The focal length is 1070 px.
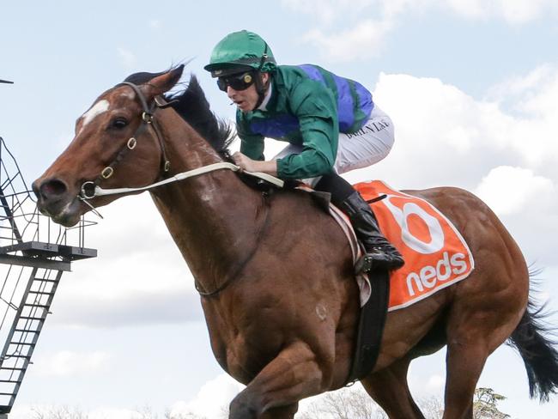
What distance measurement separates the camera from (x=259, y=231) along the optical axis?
19.7 feet

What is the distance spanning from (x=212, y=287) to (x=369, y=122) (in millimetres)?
1734

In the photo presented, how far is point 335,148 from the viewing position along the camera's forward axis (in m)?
6.16

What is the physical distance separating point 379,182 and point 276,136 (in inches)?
32.6

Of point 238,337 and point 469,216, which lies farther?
point 469,216

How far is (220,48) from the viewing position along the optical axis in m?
6.14

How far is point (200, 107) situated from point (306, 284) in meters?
1.22

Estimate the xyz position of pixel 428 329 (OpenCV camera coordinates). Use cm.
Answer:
(95, 76, 680)

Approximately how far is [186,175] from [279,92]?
2.75 ft

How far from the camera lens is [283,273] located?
5.87 meters

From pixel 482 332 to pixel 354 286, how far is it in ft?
3.81

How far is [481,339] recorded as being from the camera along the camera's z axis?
6875mm

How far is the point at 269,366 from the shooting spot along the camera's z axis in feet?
18.5

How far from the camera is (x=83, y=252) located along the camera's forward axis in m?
23.9

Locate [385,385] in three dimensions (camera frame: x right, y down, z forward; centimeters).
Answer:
(73, 120, 729)

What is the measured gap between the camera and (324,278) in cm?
600

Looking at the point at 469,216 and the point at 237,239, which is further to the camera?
the point at 469,216

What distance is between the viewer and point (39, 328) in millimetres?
24172

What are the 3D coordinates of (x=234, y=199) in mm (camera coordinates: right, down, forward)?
(-248, -55, 5992)

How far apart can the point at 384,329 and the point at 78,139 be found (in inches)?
83.7
